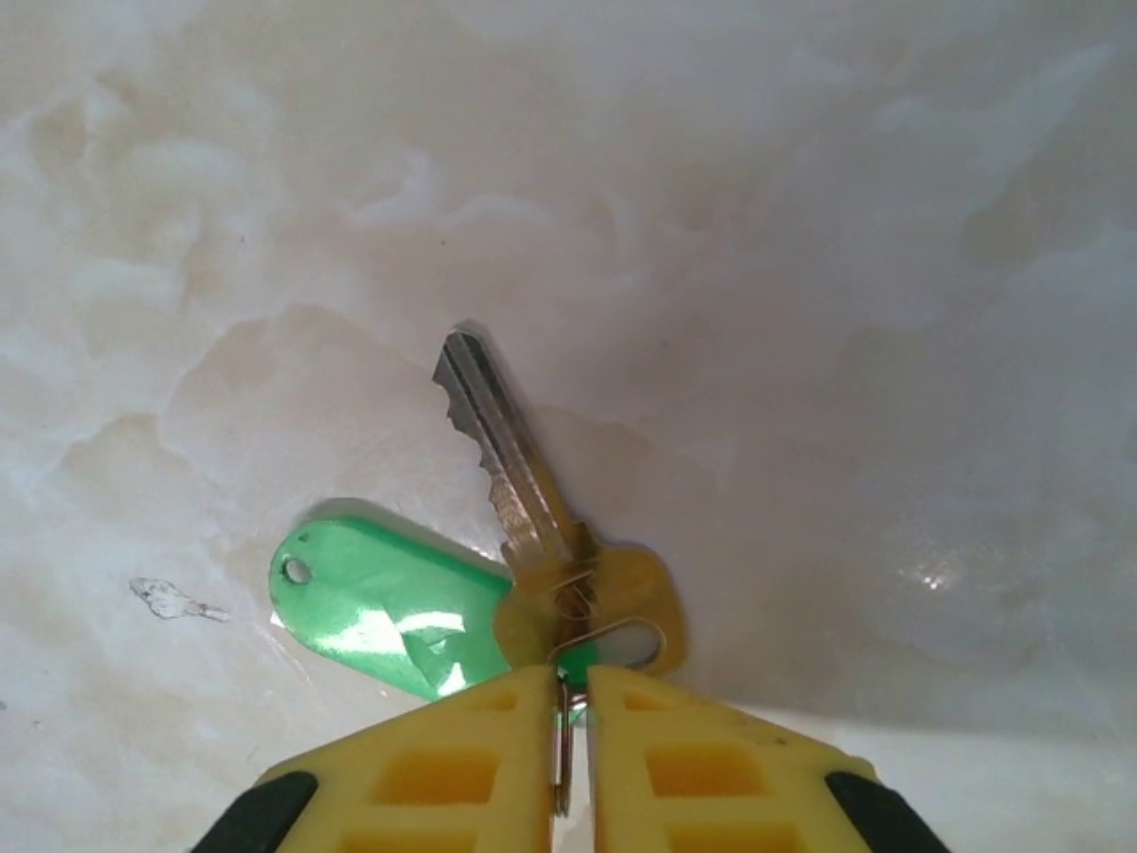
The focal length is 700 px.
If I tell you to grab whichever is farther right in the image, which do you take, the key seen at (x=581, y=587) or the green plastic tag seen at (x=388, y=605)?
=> the key
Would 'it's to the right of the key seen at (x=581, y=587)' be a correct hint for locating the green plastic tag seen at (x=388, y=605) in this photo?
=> no
